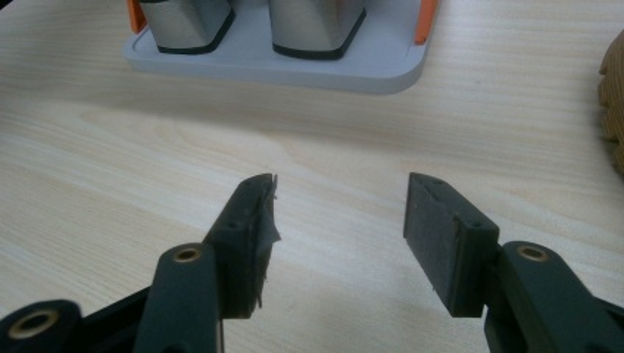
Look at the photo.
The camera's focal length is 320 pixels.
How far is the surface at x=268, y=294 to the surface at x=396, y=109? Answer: ~11.8 cm
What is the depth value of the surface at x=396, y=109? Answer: ~18.0 cm
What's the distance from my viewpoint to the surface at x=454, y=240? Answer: ~7.2 cm
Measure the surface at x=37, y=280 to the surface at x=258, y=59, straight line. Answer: ~18.1 cm
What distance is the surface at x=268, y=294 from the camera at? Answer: ~14.2 cm
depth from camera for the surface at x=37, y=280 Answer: ~17.3 cm
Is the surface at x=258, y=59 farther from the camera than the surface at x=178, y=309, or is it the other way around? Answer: the surface at x=258, y=59
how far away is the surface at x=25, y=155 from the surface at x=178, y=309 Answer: ~26.5 cm
